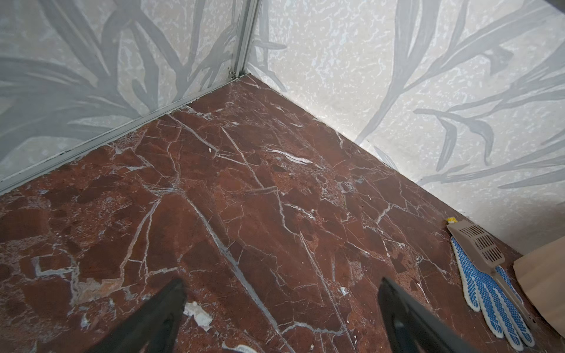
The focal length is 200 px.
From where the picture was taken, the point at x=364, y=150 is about 52cm away.
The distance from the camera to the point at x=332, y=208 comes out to 35cm.
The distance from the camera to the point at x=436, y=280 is 35cm.
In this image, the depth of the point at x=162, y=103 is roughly 41cm.
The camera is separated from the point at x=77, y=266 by 18cm.
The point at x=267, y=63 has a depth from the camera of 54cm.
